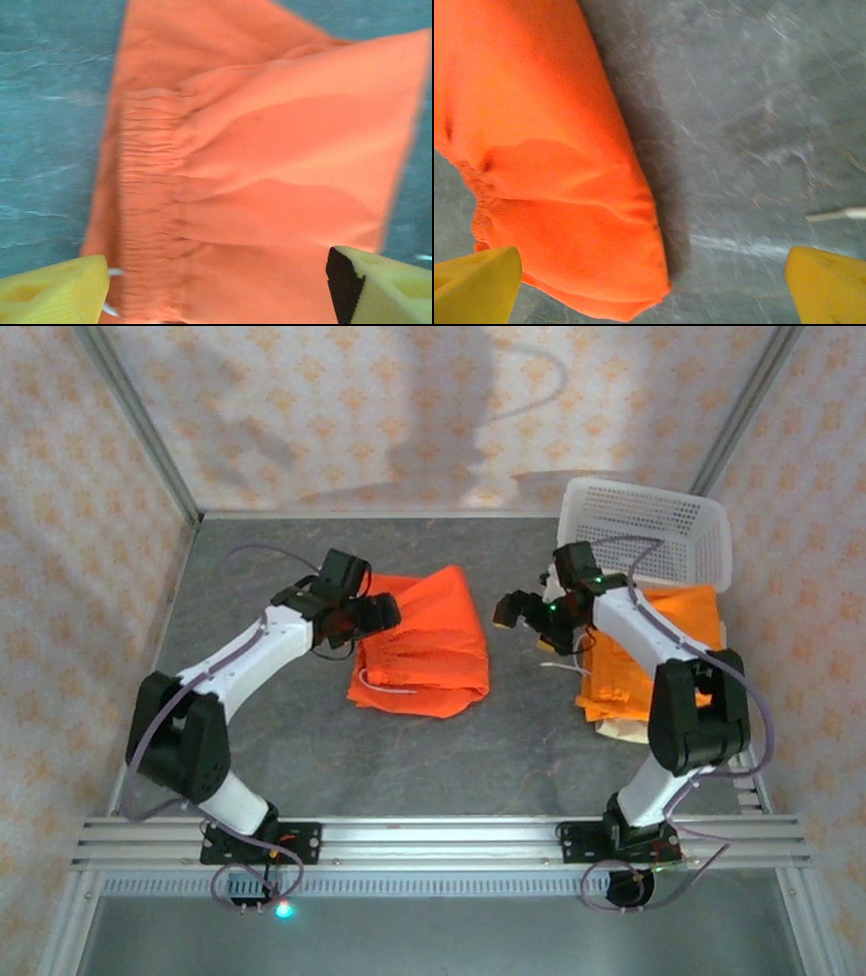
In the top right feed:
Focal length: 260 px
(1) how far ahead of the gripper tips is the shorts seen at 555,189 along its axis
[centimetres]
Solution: 10.2
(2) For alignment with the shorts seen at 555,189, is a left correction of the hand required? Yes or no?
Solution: yes
